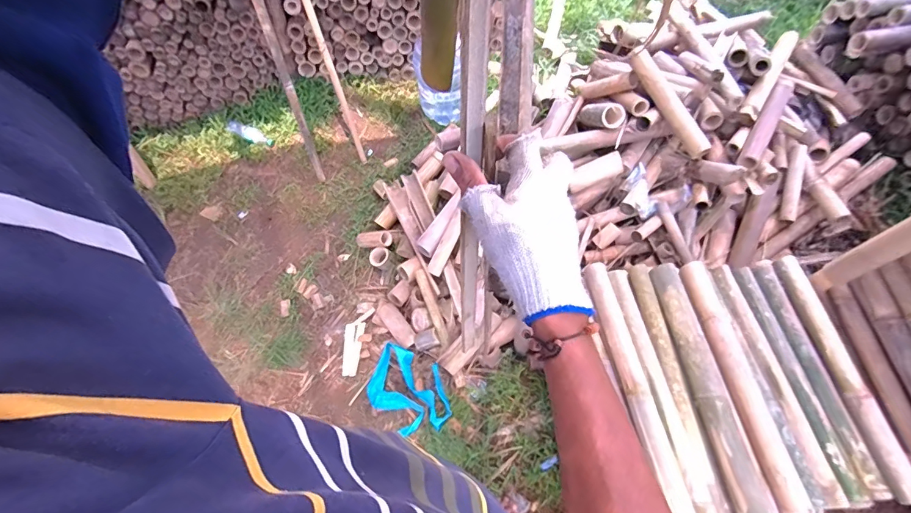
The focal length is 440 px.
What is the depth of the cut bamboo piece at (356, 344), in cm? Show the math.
Edge pixels: (370, 307), (350, 377)
Actual size ≈ 26.4 cm
Apparent size = √((370 − 350)² + (377 − 307)²) = 73 px
Distance from the camera = focal length × actual size ÷ apparent size = 440 × 26.4 ÷ 73 = 159.1 cm
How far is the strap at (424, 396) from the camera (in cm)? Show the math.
Edge pixels: (371, 376), (451, 415)
Actual size ≈ 29.5 cm
Apparent size = √((451 − 371)² + (415 − 376)²) = 89 px
Distance from the camera = focal length × actual size ÷ apparent size = 440 × 29.5 ÷ 89 = 145.8 cm
